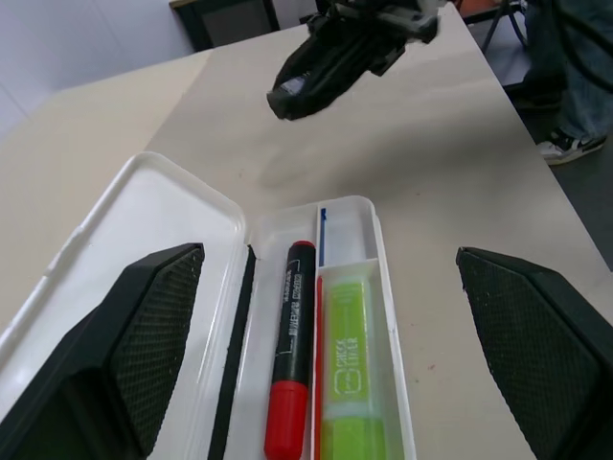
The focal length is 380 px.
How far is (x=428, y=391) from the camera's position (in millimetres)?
167

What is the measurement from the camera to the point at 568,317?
0.205 feet

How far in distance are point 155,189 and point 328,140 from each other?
0.16 m

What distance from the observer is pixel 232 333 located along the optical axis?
0.21 m

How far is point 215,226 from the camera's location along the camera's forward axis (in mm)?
237

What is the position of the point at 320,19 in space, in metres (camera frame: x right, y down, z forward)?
(0.010, -0.128, 0.225)

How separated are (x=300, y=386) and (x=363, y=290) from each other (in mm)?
60

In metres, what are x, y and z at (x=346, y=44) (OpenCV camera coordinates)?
(0.025, -0.112, 0.223)

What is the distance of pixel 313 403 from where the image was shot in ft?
0.55

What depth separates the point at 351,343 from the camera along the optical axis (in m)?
0.18

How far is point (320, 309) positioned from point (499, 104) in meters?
0.23

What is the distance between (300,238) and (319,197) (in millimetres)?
39

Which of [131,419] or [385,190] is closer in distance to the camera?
[131,419]

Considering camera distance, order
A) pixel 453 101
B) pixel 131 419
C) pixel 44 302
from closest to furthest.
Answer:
pixel 131 419 < pixel 44 302 < pixel 453 101

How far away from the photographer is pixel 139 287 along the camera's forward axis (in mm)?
70

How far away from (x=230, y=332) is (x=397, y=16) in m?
0.20

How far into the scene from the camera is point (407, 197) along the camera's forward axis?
9.84 inches

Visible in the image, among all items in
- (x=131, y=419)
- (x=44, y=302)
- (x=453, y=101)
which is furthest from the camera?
(x=453, y=101)

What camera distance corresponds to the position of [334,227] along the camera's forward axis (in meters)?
0.25

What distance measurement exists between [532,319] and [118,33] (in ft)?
3.46

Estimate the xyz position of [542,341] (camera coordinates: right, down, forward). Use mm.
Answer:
(43, 20, 67)

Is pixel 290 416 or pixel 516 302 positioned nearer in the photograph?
pixel 516 302
